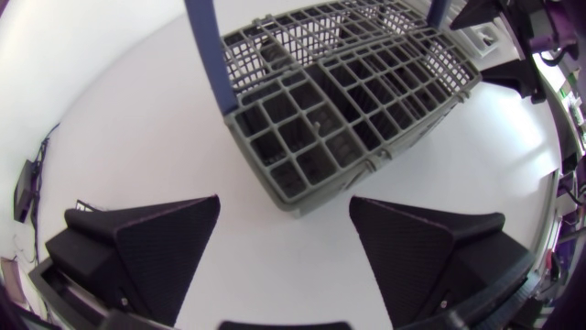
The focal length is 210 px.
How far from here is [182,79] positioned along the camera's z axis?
0.301 meters

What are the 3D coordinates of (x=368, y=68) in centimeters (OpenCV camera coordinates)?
(5.7, -5.5, 12.5)

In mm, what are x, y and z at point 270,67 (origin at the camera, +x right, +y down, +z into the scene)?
(-9, -55, 131)

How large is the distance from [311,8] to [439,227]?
0.655 feet

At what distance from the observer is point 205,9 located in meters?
0.062

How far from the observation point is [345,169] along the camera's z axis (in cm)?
9.9

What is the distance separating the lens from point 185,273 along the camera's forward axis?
2.63 inches

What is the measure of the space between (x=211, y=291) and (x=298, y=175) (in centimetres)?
18.3

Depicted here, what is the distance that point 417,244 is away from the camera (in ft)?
0.168

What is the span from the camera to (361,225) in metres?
0.094

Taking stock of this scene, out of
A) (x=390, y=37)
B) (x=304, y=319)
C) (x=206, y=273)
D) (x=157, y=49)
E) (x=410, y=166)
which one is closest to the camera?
(x=390, y=37)

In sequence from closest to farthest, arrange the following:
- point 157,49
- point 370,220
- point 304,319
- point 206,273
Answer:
1. point 370,220
2. point 304,319
3. point 206,273
4. point 157,49

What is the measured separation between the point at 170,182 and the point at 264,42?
0.647ft

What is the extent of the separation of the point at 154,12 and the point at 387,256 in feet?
1.978

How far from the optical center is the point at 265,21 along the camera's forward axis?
0.155 m

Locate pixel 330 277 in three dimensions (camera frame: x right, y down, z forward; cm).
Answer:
(4.7, 12.9, 17.7)

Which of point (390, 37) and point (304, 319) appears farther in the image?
point (304, 319)

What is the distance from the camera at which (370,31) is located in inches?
5.72

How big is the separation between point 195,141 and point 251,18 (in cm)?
27.6

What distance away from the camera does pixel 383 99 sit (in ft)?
0.396

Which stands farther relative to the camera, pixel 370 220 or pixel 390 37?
pixel 390 37

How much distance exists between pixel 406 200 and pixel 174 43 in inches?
19.20

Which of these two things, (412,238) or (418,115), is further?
(418,115)
